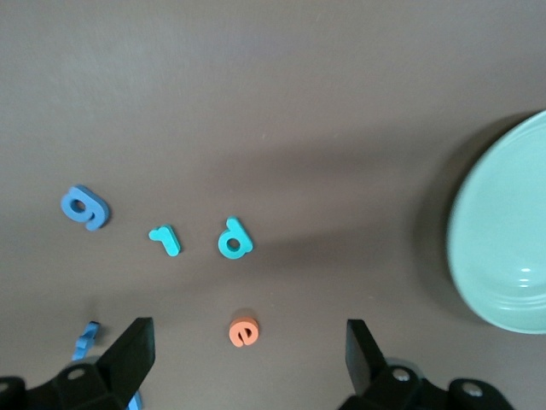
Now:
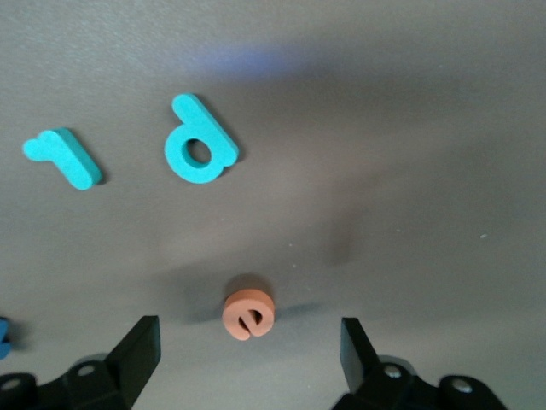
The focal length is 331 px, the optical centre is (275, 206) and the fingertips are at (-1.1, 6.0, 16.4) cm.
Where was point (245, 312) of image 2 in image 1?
[242, 329]
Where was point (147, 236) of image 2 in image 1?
[197, 282]
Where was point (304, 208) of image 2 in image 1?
[281, 275]
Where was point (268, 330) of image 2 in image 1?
[254, 341]
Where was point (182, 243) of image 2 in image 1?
[215, 288]
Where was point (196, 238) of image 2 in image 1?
[223, 286]
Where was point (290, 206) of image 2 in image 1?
[274, 273]
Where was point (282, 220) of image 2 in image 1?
[269, 280]
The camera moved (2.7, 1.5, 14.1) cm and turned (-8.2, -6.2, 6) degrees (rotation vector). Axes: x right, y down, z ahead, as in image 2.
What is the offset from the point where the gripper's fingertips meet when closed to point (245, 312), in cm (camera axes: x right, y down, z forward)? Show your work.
In image 1: (242, 329)
Lens distortion: small
With the camera's turn undone = (242, 329) rotated by (8.2, 6.2, -6) degrees = (289, 278)
Disparity in x = 289 - 245 = 44 px
Pixels from centre = 289 - 275 = 14 px
Depth = (focal length * move right - pixels from centre * move ahead) / disparity = (331 * 2.7 - 14 * 14.1) / 44 = (893.7 - 197.4) / 44 = 696.3 / 44 = 15.8 cm
Right of the camera = (x - centre x) * depth / focal length = (245 - 275) * 15.8 / 331 = -1.4 cm
Down from the camera = (y - centre y) * depth / focal length = (312 - 206) * 15.8 / 331 = 5.1 cm
Offset = (right, down, depth) - fingertips = (-1.4, 5.1, 15.8) - (-1.1, 6.0, 16.4) = (-0.3, -0.9, -0.6) cm
Between the fingers? yes
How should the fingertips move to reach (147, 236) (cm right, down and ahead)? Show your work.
In image 1: (197, 282)
Lens distortion: small
With the camera's turn undone = (197, 282) rotated by (8.2, 6.2, -6) degrees = (241, 238)
Disparity in x = 241 - 147 = 94 px
Pixels from centre = 241 - 275 = -34 px
Depth = (focal length * move right - pixels from centre * move ahead) / disparity = (331 * 2.7 - (-34) * 14.1) / 94 = (893.7 - (-479.4)) / 94 = 1373.1 / 94 = 14.6 cm
Right of the camera = (x - centre x) * depth / focal length = (147 - 275) * 14.6 / 331 = -5.6 cm
Down from the camera = (y - centre y) * depth / focal length = (236 - 206) * 14.6 / 331 = 1.3 cm
Offset = (right, down, depth) - fingertips = (-5.6, 1.3, 14.6) - (-1.1, 6.0, 16.4) = (-4.5, -4.7, -1.8) cm
Between the fingers? no
